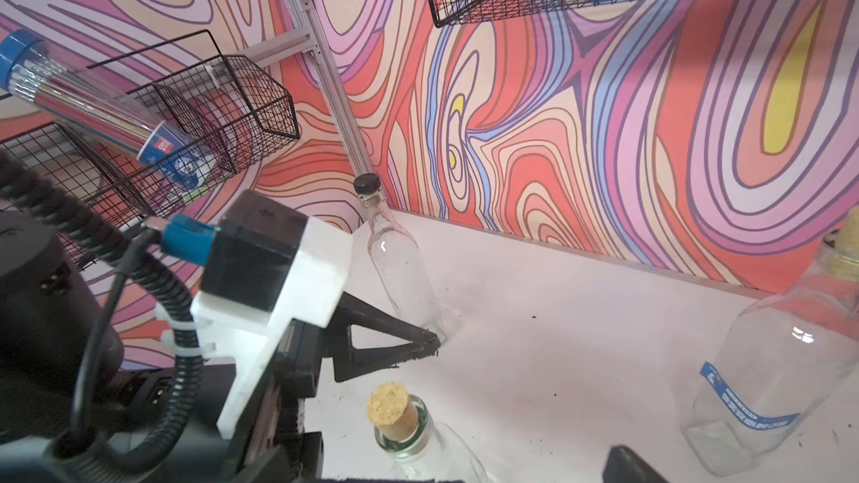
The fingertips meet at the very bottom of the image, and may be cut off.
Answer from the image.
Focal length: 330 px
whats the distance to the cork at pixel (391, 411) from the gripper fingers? 81 millimetres
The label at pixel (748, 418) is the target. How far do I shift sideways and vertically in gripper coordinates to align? right by 241 millimetres and down by 128 millimetres
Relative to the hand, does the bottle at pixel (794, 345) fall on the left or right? right
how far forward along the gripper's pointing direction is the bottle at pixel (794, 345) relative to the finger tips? 126 millimetres
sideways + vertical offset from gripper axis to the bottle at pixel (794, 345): right by 238 millimetres and down by 55 millimetres
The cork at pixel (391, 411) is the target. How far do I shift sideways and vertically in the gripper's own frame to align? left by 30 millimetres and down by 46 millimetres
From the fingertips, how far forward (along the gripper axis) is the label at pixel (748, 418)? 133 millimetres
